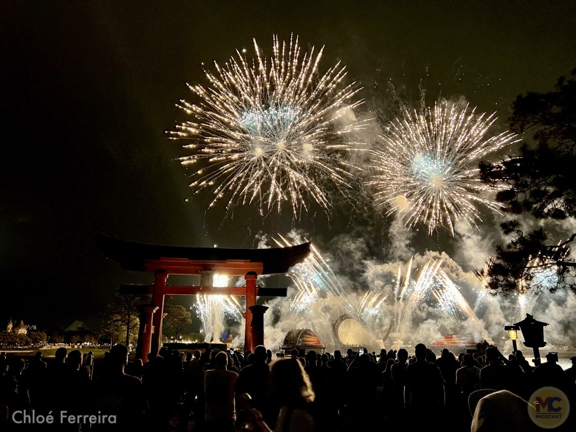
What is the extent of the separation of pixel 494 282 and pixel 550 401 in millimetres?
9027

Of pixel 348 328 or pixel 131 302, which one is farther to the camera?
pixel 348 328

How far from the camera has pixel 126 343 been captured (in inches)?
1483

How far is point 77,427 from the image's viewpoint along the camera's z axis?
4.03 m

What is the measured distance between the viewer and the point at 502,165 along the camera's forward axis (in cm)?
1032

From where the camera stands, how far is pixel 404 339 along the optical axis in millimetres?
56062

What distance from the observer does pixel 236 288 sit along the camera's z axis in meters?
17.0

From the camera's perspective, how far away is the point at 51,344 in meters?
45.8

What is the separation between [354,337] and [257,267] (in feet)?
128

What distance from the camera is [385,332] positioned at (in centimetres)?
4969

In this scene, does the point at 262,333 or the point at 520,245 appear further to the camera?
the point at 262,333

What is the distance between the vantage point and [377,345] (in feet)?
153

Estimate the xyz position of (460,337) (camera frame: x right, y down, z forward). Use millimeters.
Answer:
(22409, 15814, 43844)

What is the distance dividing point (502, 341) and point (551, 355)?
5815 centimetres

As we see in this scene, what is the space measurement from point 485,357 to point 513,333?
4429 mm

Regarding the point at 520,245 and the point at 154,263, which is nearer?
the point at 520,245

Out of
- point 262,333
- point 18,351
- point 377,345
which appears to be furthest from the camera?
point 377,345

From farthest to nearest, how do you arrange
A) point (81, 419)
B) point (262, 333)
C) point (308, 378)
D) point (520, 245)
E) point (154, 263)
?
point (154, 263), point (262, 333), point (520, 245), point (81, 419), point (308, 378)

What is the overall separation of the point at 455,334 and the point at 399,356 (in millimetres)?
47278

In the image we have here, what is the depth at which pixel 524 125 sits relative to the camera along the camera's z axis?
991cm

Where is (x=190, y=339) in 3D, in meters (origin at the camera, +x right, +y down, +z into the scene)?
(-17.99, 22.70, 62.12)

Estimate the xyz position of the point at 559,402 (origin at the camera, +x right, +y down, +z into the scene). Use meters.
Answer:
(2.02, 1.39, 2.52)

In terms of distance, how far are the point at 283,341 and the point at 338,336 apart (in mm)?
8338
